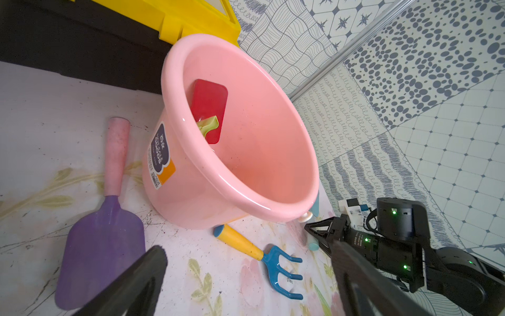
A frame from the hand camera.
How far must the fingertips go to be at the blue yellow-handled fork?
21.0 cm
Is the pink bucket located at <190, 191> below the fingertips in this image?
No
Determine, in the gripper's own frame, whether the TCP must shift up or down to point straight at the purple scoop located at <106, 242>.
Down
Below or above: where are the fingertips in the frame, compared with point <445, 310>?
Above
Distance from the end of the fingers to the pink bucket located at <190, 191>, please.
9.8 cm
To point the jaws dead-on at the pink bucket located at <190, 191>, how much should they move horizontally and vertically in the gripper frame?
Left 5.7 cm, then down 2.1 cm
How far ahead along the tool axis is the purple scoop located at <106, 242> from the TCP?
7.5 cm
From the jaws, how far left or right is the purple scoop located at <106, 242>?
Left 16.3 cm
